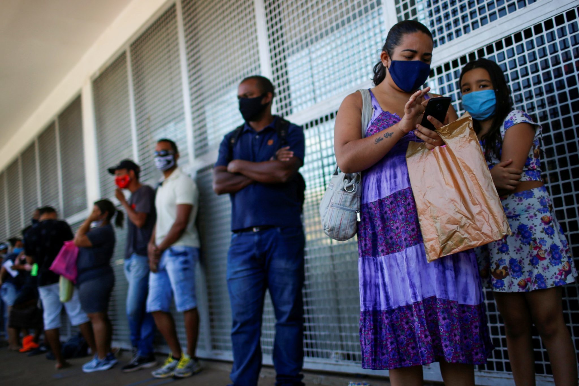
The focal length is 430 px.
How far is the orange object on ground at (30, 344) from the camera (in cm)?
646.5
